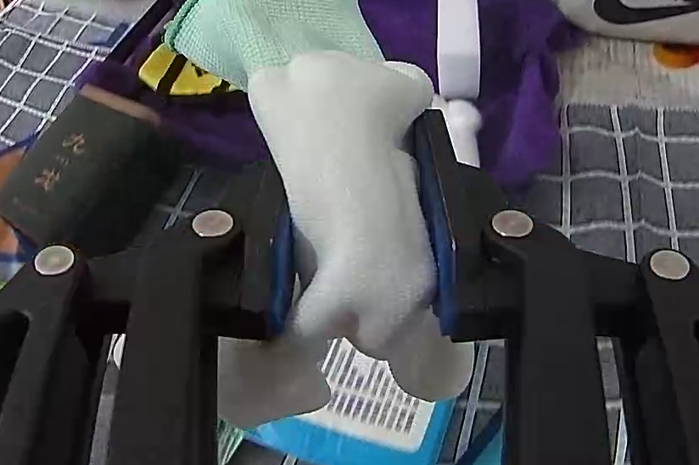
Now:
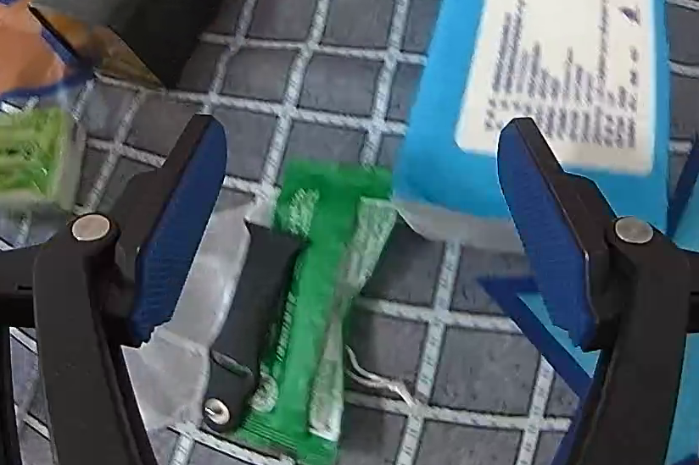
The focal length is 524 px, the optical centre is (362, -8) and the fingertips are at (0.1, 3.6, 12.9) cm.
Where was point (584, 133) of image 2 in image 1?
[373, 417]
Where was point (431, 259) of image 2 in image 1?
[275, 460]
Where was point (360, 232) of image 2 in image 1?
[222, 436]
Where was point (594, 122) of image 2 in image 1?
[382, 411]
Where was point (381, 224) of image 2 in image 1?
[234, 438]
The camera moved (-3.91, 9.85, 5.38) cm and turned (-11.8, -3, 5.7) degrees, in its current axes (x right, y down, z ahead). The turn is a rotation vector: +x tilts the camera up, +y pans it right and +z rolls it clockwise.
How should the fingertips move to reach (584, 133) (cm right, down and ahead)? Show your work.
Same point in image 1: (373, 417)
Lens distortion: large, but it mostly cancels out here
With the camera's turn undone = (373, 417) rotated by (11.8, 3, -5.7) degrees = (430, 259)
Parallax in x = 430 − 584 = -154 px
Pixels from centre = 430 − 362 = 68 px
Depth = (focal length × move right − pixels from centre × move ahead) / parallax = (524 × (-3.91) − 68 × 5.38) / (-154) = (-2048.84 − 365.84) / (-154) = -2414.68 / (-154) = 15.7 cm
Right of the camera ≈ 7.3 cm
Down from the camera ≈ 4.6 cm
Offset = (right, down, depth) − fingertips = (7.3, 4.6, 15.7) − (0.1, 3.6, 12.9) = (7.2, 1.0, 2.8) cm
Between the fingers? no
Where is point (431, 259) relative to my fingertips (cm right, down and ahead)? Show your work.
Same point in image 1: (275, 460)
Lens distortion: too large to triangulate
Estimated depth ≈ 18.4 cm
Right of the camera ≈ 2.7 cm
Down from the camera ≈ 10.4 cm
Offset = (right, down, depth) − fingertips = (2.7, 10.4, 18.4) − (0.1, 3.6, 12.9) = (2.6, 6.8, 5.5) cm
Between the fingers? no
